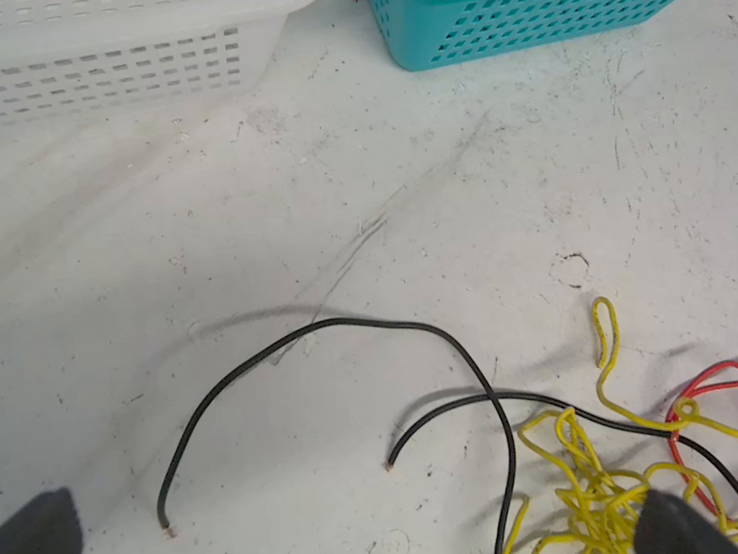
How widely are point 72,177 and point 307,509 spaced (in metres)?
0.199

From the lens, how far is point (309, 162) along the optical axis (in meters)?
0.320

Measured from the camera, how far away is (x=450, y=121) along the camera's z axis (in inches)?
13.46

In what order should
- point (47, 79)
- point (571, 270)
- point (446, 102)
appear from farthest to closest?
1. point (446, 102)
2. point (571, 270)
3. point (47, 79)

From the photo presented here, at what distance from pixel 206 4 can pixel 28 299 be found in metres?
0.161

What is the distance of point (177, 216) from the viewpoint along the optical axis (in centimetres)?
30.0

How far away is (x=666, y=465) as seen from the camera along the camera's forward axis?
0.278 m

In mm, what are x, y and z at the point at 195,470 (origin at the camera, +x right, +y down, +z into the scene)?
(-78, 79, 265)

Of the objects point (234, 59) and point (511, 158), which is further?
point (511, 158)

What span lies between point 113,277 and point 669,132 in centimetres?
34.2

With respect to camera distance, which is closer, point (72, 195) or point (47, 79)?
point (47, 79)

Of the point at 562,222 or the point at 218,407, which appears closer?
the point at 218,407

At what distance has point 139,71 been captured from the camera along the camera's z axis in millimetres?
262

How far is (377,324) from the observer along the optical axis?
29.4 cm

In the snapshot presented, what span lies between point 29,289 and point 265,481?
0.473 ft

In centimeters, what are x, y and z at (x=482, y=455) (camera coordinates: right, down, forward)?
(5.4, 7.8, 28.3)

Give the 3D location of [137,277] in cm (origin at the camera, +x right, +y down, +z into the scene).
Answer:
(-11.7, -0.1, 28.8)

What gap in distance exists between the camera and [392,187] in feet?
1.057

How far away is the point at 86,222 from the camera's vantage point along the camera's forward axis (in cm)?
29.3

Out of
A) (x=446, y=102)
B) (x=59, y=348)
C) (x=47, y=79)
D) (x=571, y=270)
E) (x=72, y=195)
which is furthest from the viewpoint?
(x=446, y=102)

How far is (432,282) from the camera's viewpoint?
307 millimetres

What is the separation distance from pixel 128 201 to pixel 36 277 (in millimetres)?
55

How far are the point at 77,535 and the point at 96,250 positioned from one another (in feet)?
0.704
